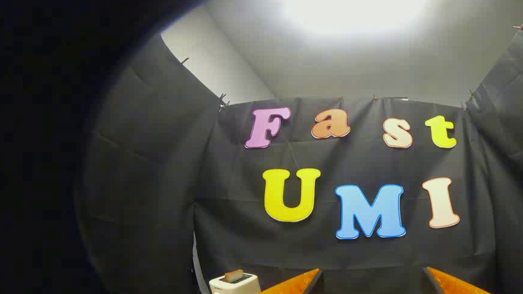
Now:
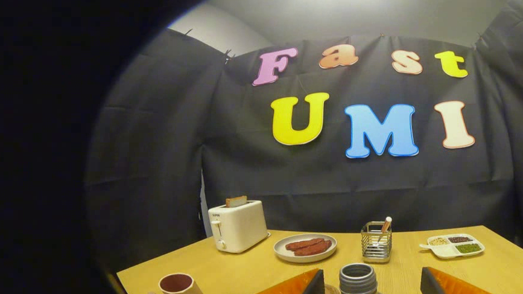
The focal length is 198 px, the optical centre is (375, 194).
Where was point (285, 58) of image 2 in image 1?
[277, 119]
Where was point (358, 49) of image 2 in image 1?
[350, 117]
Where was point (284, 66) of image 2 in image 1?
[277, 129]
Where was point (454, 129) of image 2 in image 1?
[440, 208]
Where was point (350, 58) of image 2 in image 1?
[342, 128]
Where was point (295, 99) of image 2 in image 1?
[287, 172]
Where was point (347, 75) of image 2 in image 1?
[339, 149]
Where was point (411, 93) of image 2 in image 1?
[400, 170]
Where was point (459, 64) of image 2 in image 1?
[449, 131]
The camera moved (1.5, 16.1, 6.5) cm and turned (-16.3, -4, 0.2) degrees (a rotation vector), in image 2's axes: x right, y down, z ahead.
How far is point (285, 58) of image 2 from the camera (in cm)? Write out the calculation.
Same point in image 1: (277, 119)
Lens distortion: too large to triangulate
Depth ~ 87.1 cm
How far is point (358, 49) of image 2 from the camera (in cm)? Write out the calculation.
Same point in image 1: (350, 117)
Lens distortion: too large to triangulate
Depth ~ 85.4 cm
